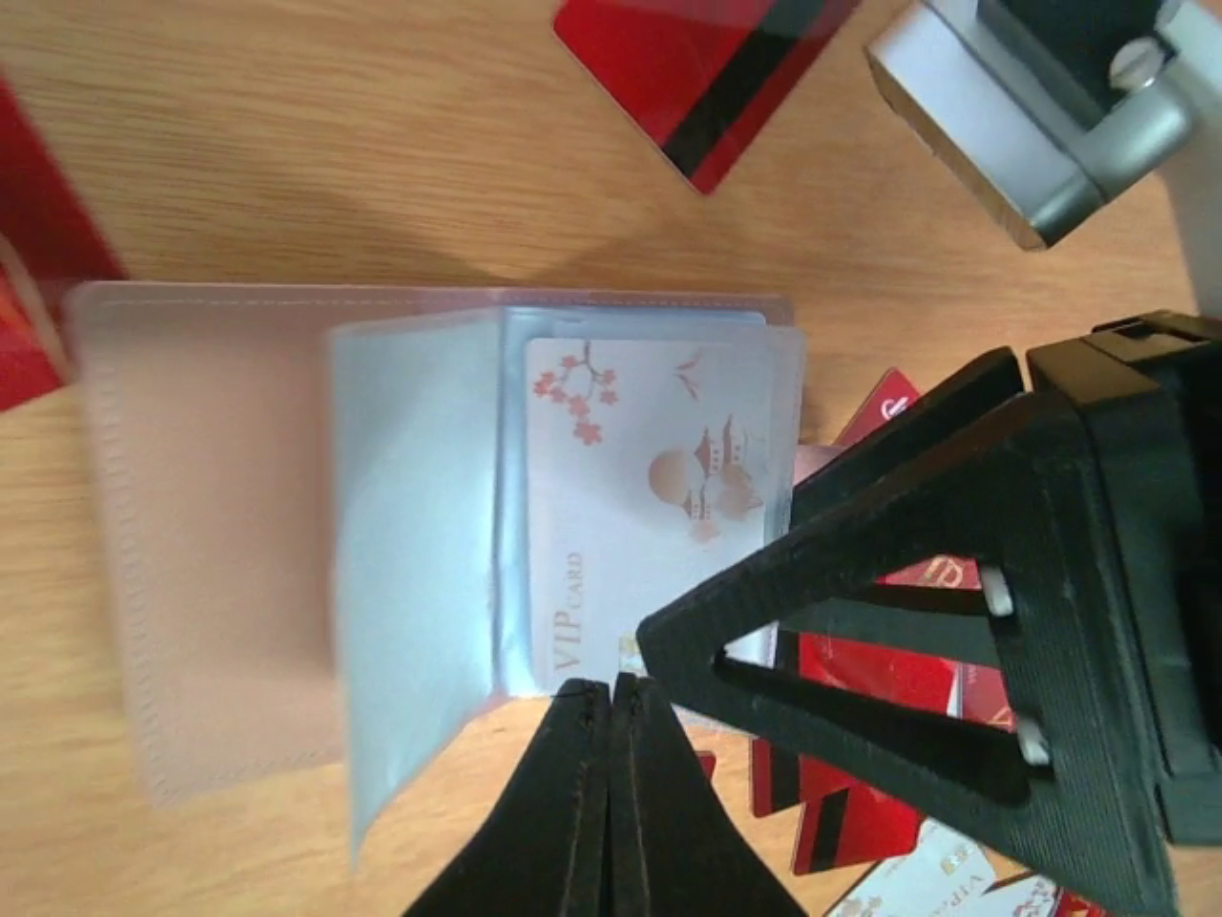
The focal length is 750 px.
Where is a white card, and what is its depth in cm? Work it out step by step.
Location: (652, 434)
Endpoints: (530, 515), (768, 511)
Size in the image = sqrt((768 - 530)^2 + (515 - 511)^2) = 238 px
True size ≈ 5.5 cm
Distance = focal length * true size / size in the image = 750 * 5.5 / 238 = 17.3 cm
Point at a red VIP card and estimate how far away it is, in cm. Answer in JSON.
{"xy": [697, 71], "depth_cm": 17.4}
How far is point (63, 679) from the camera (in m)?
0.155
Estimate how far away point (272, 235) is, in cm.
15.0
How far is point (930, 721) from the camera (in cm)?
11.8
